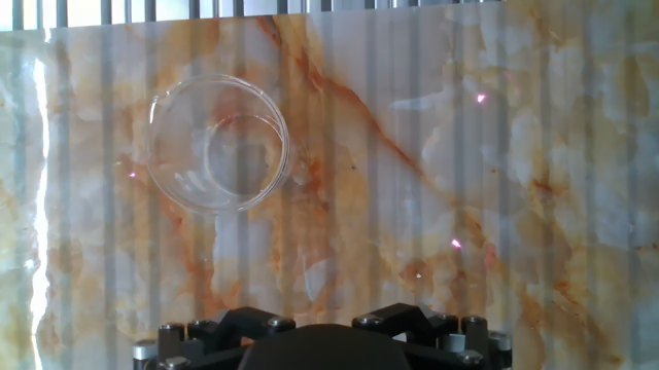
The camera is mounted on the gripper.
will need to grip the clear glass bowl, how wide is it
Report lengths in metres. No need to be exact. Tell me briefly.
The estimated width of the clear glass bowl is 0.13 m.
